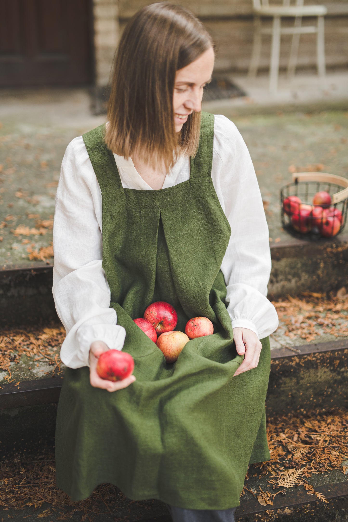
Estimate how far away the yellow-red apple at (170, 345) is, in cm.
167.8
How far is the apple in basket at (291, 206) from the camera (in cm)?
272.9
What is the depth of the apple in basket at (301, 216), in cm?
264.1
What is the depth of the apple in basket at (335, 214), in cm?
261.5
